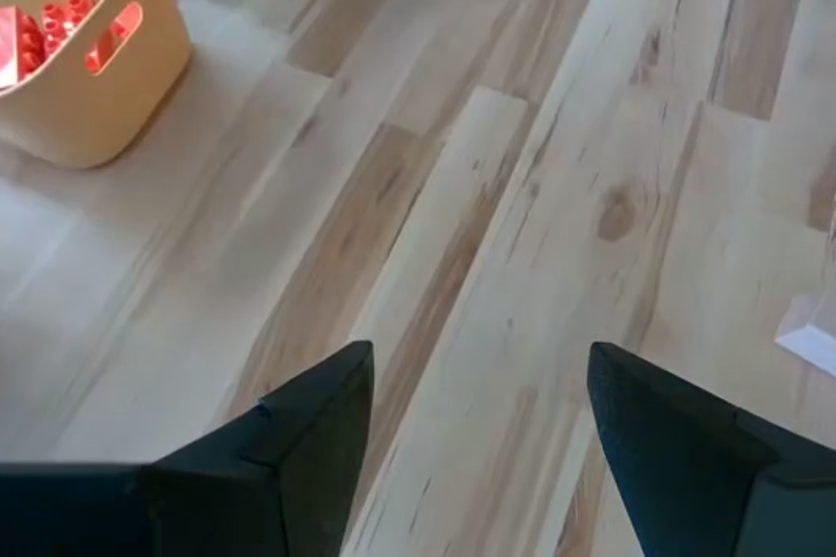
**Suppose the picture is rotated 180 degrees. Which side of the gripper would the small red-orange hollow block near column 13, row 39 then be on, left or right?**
right

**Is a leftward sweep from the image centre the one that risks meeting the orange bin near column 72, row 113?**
yes

